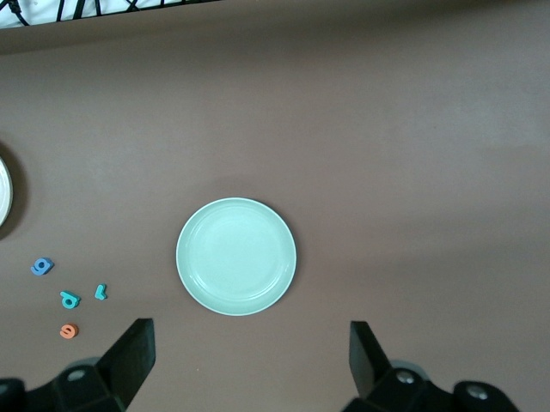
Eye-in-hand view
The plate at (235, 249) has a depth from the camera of 56.9 centimetres.
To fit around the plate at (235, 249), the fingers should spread 19.9 centimetres.
